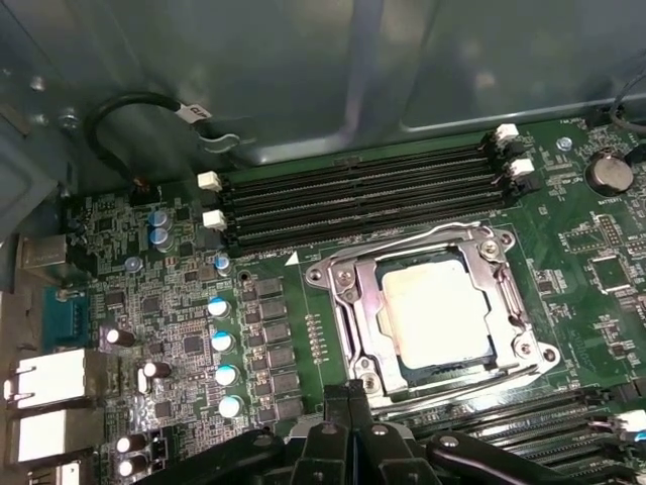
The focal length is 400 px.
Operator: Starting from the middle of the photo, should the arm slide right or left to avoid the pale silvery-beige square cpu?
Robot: Left
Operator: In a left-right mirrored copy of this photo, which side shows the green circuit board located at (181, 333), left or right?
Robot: Right
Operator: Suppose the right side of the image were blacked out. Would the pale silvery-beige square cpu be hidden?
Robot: Yes
